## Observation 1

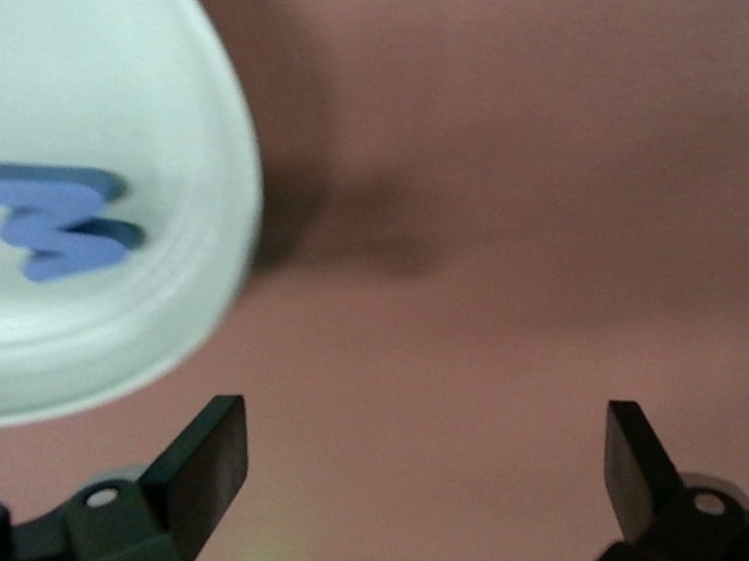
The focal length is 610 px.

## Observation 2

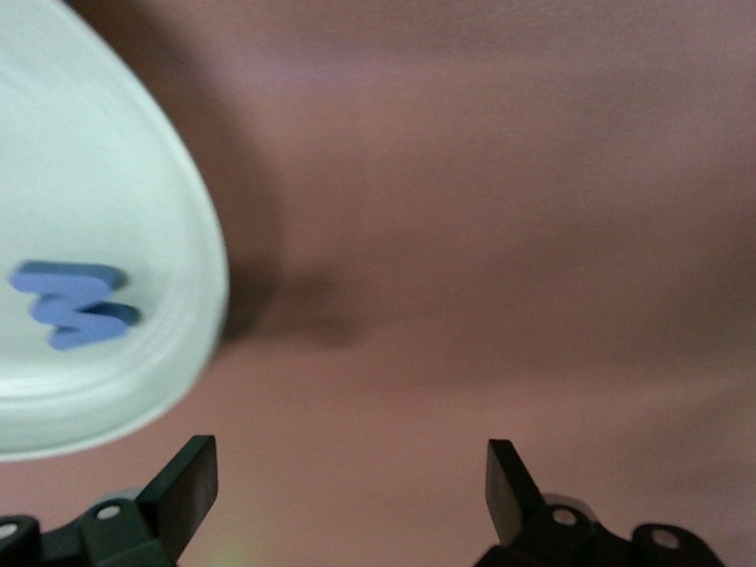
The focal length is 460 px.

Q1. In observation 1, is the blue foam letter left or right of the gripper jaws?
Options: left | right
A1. left

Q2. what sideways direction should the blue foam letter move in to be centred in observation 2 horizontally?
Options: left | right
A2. right

